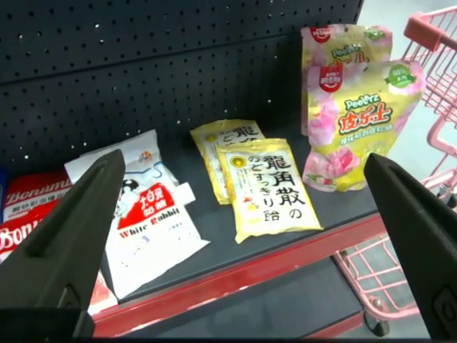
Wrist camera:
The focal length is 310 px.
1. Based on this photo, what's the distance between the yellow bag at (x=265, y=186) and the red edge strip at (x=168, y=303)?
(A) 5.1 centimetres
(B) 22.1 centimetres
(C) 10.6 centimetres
(B) 22.1 centimetres
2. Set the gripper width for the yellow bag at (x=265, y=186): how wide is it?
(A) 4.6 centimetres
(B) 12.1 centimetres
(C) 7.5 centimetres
(B) 12.1 centimetres
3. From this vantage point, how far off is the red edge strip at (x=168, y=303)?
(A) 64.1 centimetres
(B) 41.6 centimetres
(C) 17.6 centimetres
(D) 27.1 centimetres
(B) 41.6 centimetres
